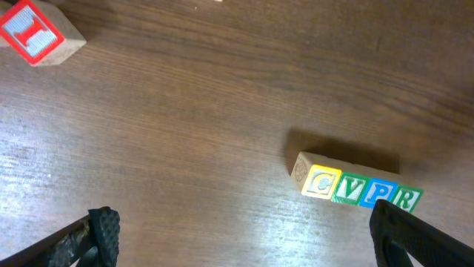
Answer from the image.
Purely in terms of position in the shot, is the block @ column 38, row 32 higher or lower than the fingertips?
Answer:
The block @ column 38, row 32 is higher in the shot.
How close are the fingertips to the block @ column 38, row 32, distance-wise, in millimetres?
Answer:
It's 168 mm.
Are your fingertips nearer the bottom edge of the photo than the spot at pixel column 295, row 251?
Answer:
No.
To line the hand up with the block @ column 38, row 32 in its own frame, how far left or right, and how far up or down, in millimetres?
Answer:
Go 125 mm left and 64 mm up.
